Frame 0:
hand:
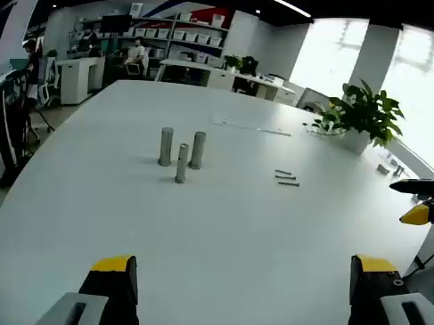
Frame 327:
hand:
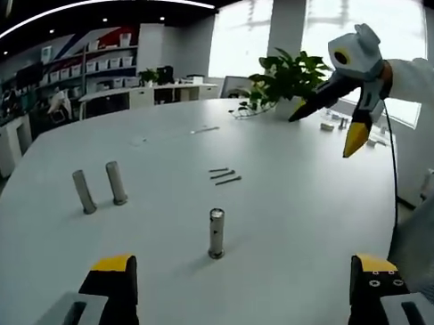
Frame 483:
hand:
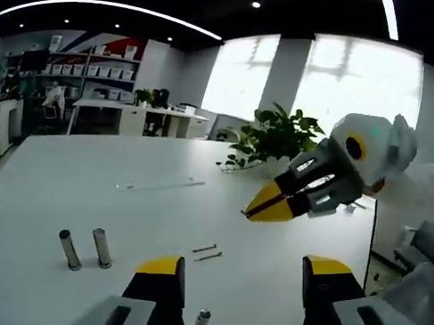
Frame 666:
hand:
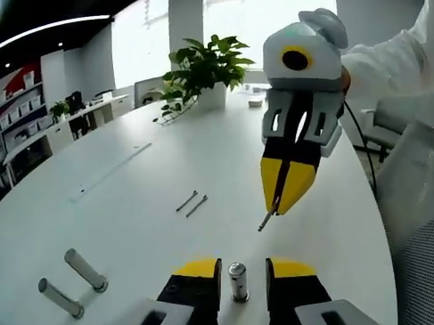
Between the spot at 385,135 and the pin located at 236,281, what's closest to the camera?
The pin located at 236,281.
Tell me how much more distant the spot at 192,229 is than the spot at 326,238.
Around 45mm.
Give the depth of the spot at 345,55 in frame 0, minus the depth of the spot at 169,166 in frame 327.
1981mm.
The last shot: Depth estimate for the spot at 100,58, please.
Around 3344mm.
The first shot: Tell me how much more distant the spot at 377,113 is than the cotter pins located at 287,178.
Around 236mm.
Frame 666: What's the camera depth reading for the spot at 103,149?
Around 580mm.
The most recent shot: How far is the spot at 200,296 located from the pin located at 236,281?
Around 73mm.
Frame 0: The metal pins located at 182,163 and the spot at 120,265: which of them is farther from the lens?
The metal pins located at 182,163.
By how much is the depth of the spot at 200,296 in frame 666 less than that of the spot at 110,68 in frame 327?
3719mm.
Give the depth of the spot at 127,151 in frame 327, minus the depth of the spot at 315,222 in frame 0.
162mm.
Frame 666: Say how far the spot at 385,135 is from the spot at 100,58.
Around 5350mm.
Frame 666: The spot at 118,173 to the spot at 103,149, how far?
Around 249mm.
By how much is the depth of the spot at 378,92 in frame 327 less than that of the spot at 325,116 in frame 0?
592mm.
